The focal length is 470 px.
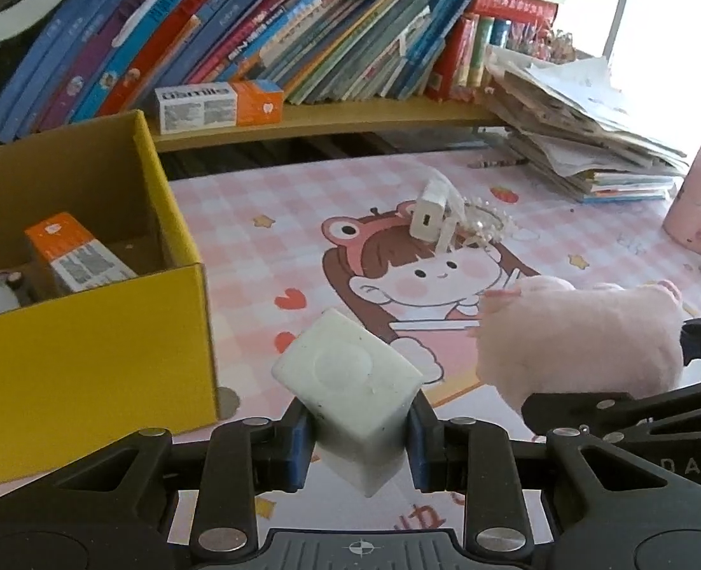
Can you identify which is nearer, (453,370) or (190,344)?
(190,344)

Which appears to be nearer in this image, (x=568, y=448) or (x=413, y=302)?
(x=568, y=448)

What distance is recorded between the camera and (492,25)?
71.6 centimetres

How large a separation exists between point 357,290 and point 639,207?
515 mm

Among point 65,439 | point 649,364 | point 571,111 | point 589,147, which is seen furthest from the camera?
point 589,147

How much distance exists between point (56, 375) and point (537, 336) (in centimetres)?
21.3

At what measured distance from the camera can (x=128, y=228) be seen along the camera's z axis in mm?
379

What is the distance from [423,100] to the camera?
27.19 inches

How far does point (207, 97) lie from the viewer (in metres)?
0.474

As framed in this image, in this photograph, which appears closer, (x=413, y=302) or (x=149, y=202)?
(x=149, y=202)

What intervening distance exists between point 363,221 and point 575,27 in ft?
2.037

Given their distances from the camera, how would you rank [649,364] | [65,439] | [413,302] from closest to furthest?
[649,364] → [65,439] → [413,302]

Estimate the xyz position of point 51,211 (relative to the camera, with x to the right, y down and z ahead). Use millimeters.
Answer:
(-244, -60, 330)

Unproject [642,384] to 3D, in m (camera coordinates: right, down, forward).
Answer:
(0.113, 0.039, 0.157)

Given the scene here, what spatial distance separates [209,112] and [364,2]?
9.92 inches

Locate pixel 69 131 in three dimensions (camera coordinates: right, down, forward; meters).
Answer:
(-0.215, -0.116, 0.303)

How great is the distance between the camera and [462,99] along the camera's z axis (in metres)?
0.720

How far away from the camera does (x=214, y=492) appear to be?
0.071 m

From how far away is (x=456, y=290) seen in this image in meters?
0.402

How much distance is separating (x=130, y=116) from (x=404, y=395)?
1.037 feet

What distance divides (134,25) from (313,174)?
0.272 metres

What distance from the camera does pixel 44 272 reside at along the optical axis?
0.958 ft

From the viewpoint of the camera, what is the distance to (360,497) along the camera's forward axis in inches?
9.69
